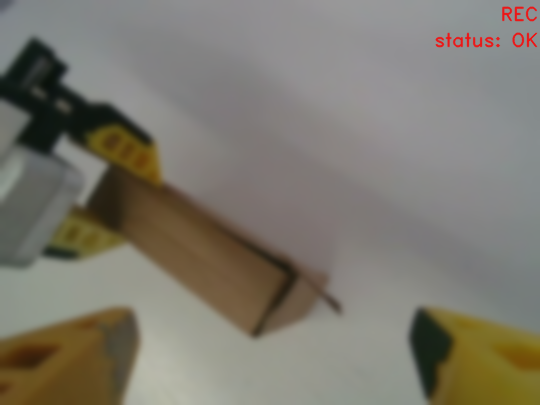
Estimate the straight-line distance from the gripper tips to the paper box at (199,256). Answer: The gap from the gripper tips to the paper box at (199,256) is around 9.9 cm.
